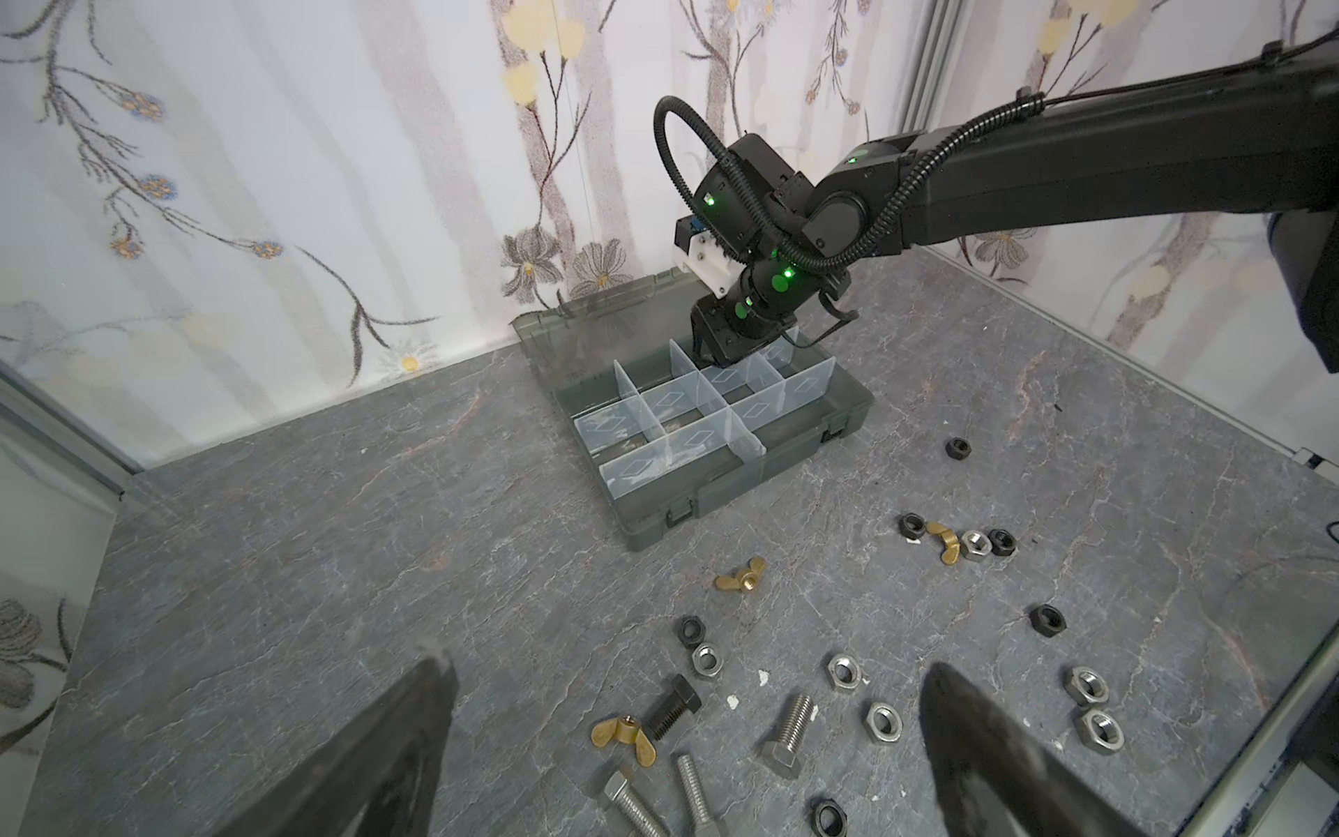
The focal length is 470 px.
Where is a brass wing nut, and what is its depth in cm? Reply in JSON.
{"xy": [621, 730], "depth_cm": 33.6}
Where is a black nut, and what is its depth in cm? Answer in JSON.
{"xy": [1048, 620], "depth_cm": 39.5}
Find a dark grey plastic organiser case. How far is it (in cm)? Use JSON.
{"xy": [685, 434], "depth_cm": 47.0}
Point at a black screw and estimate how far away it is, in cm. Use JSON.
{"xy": [681, 699], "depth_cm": 35.0}
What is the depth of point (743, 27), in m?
0.613
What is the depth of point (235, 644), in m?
0.391
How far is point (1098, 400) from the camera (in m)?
0.563
